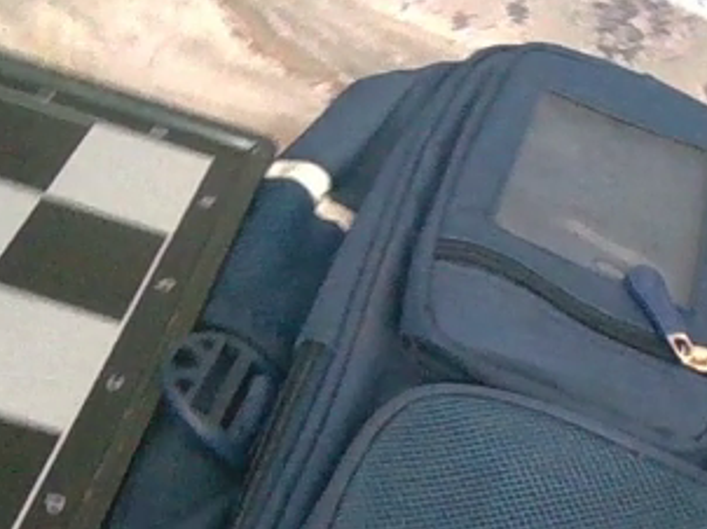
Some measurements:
In this image, the depth of point <359, 104> is roughly 36.5 centimetres.
In camera coordinates, point <317, 380> has a depth of 26.1 centimetres.
From the viewpoint of this photo, point <160, 268> is 28.5 centimetres away.
Along the camera's viewing axis, point <291, 504> is 23.6 centimetres out.
Going straight from point <619, 502> to point <160, 268> covers 15.1 centimetres.
When point <684, 125> and point <619, 502> are compared by camera distance, the farther is point <684, 125>.
